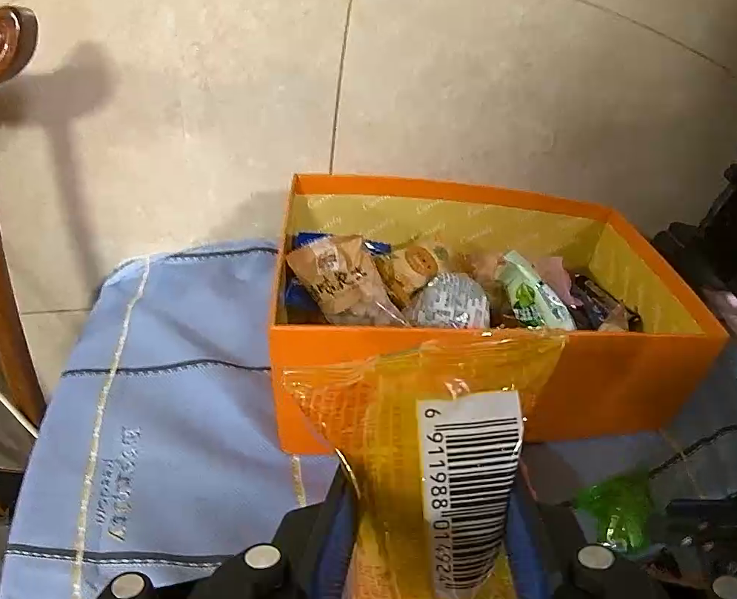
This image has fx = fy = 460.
Operator: How far from the camera would you say the spot at pixel column 559, row 201 is?
Robot: 43.6cm
Operator: Find the real distance, not the image one, between the spot at pixel column 590, row 597 and the spot at pixel column 687, row 258.
Robot: 53.2cm
Operator: Depth to the spot at pixel column 426, row 7, please.
Robot: 36.8cm
Operator: how far away is the spot at pixel column 624, row 584 from the camera in this shot
Robot: 5.7cm
Operator: Give the depth of the spot at pixel column 590, row 597 relative to the camera.
Robot: 6.0cm
Operator: Tell me how far into the scene the spot at pixel column 213, row 492 sits, measured from the camera.
Robot: 27.2cm
